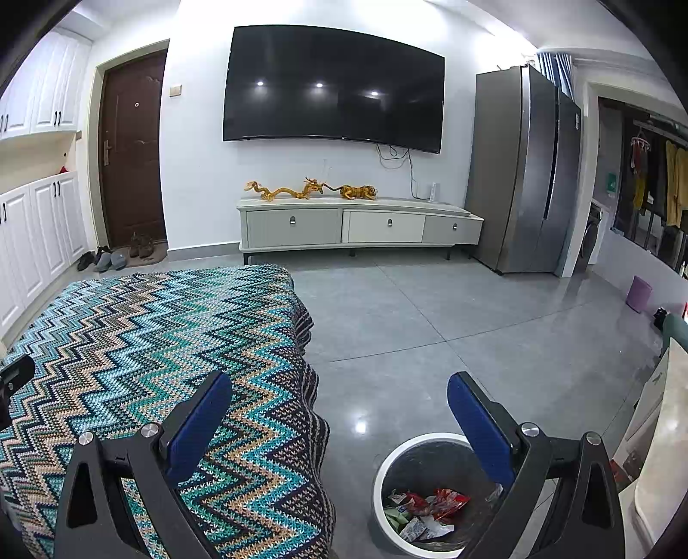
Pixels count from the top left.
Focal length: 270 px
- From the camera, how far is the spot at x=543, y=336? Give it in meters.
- 1.15 m.
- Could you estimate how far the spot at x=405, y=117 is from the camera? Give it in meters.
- 1.52 m.
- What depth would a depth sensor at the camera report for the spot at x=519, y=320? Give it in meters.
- 1.27 m.
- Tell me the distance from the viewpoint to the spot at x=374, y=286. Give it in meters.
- 1.51 m.
